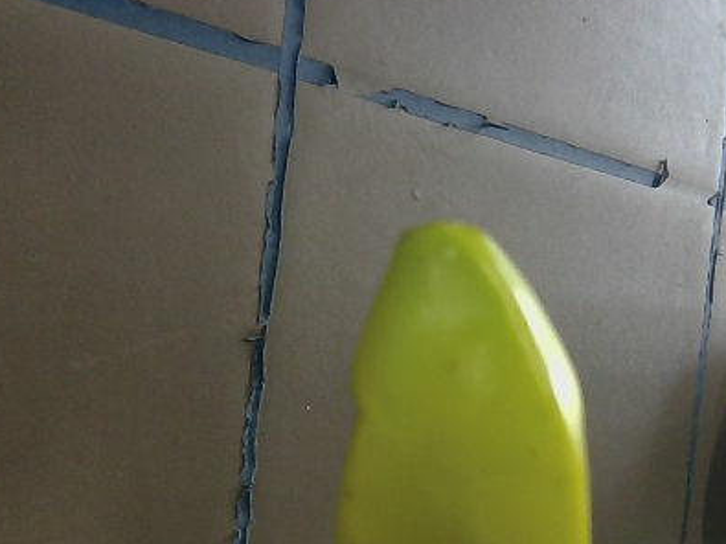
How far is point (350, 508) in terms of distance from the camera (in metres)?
0.122

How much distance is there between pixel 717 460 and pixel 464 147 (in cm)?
37.5

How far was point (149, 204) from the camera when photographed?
309 mm

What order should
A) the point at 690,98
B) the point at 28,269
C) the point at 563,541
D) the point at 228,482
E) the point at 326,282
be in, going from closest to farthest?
1. the point at 563,541
2. the point at 28,269
3. the point at 228,482
4. the point at 326,282
5. the point at 690,98

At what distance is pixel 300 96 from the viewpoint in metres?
0.351

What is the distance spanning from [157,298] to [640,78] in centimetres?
35.1

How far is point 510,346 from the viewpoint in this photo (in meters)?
0.122

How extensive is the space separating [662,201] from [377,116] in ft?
0.850

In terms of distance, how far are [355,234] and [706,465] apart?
397 mm

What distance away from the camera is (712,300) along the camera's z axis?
616 millimetres

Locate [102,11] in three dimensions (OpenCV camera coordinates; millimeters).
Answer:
(-87, -87, 293)

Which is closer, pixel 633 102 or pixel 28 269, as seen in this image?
pixel 28 269

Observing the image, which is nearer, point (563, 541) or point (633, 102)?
point (563, 541)

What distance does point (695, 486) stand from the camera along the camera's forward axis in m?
0.619

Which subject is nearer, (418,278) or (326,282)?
(418,278)

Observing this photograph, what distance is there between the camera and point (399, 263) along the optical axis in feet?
0.460

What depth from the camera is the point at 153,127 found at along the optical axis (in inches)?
12.12

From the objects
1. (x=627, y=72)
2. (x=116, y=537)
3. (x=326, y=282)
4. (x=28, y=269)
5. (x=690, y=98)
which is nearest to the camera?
(x=28, y=269)

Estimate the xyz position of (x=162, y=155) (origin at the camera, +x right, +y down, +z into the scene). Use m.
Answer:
(-0.072, -0.042, 0.311)

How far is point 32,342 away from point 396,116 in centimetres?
18.7

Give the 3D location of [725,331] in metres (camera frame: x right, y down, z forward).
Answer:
(0.272, 0.045, 0.634)

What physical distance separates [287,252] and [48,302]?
0.329 ft

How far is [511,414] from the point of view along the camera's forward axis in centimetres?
11.6
